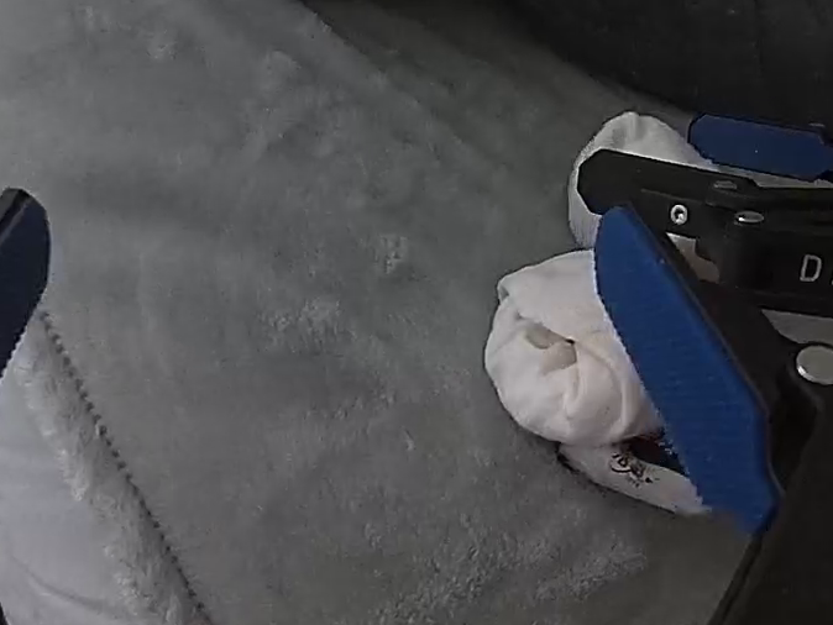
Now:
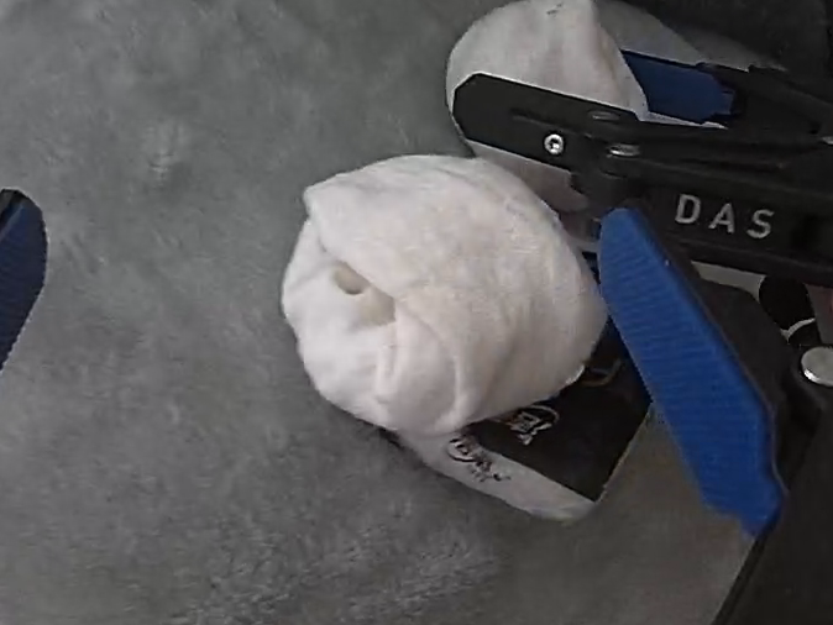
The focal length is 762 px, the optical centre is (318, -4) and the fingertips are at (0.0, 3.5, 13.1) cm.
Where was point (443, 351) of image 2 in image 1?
[612, 375]
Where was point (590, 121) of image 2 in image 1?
[712, 190]
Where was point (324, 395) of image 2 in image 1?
[520, 425]
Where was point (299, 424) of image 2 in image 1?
[499, 452]
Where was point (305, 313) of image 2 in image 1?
[505, 366]
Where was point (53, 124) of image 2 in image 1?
[309, 234]
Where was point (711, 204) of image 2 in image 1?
[831, 262]
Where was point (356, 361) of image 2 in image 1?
[548, 392]
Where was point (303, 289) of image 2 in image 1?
[502, 350]
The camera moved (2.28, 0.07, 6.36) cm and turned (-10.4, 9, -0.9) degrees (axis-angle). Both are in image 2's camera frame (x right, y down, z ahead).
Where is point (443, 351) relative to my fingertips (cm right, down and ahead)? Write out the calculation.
In image 1: (612, 375)
Lens distortion: too large to triangulate
Estimated depth ~ 12.5 cm
Right of the camera ~ 2.2 cm
Down from the camera ~ 6.4 cm
From the fingertips = (right, down, depth) - fingertips = (2.2, 6.4, 12.5) - (0.0, 3.5, 13.1) = (2.2, 2.9, -0.6) cm
Between the fingers? no
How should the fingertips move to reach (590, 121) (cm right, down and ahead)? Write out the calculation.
In image 1: (712, 190)
Lens distortion: too large to triangulate
Estimated depth ~ 17.1 cm
Right of the camera ~ 6.5 cm
Down from the camera ~ 3.0 cm
From the fingertips = (right, down, depth) - fingertips = (6.5, 3.0, 17.1) - (0.0, 3.5, 13.1) = (6.5, -0.5, 4.0) cm
Between the fingers? no
